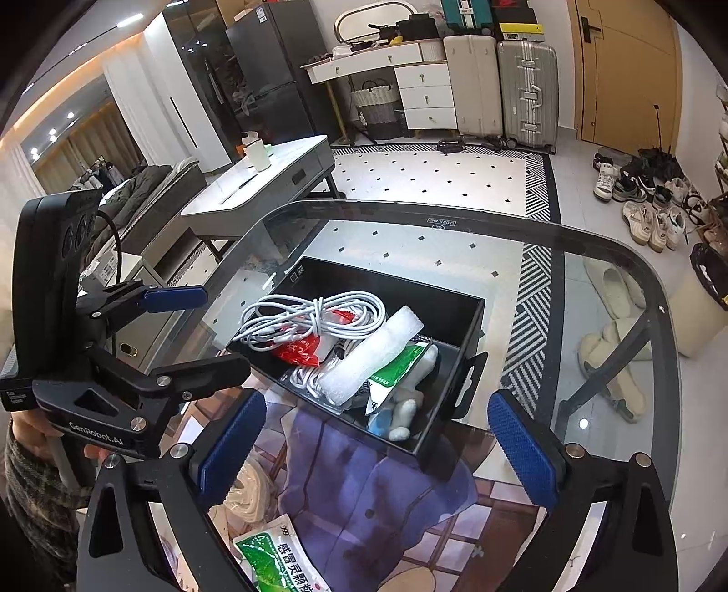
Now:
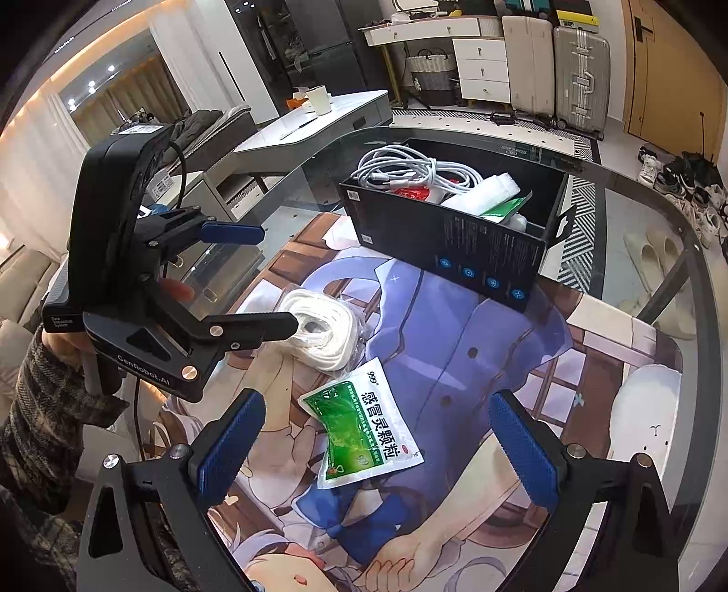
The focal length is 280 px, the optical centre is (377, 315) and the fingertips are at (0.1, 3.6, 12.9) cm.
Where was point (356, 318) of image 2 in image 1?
[265, 479]
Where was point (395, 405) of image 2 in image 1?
[305, 555]
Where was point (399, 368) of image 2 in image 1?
[306, 522]
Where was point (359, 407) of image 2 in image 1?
[277, 555]
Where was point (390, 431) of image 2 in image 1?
[303, 574]
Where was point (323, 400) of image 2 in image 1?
[248, 548]
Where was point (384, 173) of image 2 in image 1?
[265, 332]
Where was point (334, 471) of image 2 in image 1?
out of view
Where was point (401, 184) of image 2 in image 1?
[285, 340]
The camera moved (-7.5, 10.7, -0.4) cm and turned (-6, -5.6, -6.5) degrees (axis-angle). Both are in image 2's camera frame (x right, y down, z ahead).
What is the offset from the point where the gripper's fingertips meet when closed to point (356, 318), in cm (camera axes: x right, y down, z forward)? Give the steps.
In image 1: (265, 479)
Lens distortion: too large to triangulate
Depth ≈ 22.5 cm
Right of the camera = (x − centre x) × depth ÷ focal length = (356 − 377) × 22.5 ÷ 280 = -1.7 cm
Down from the camera = (y − centre y) × depth ÷ focal length = (318 − 315) × 22.5 ÷ 280 = 0.2 cm
From the fingertips = (right, down, depth) − fingertips = (-1.7, 0.2, 22.5) − (0.1, 3.6, 12.9) = (-1.8, -3.4, 9.6) cm
If I closed now, would that point be between the fingertips? no
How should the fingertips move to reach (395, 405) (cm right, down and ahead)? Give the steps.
In image 1: (305, 555)
Lens distortion: too large to triangulate
Depth ≈ 18.9 cm
Right of the camera ≈ 1.3 cm
Down from the camera ≈ 6.3 cm
From the fingertips = (right, down, depth) − fingertips = (1.3, 6.3, 18.9) − (0.1, 3.6, 12.9) = (1.2, 2.7, 6.0) cm
If I closed now, would that point be between the fingertips? no
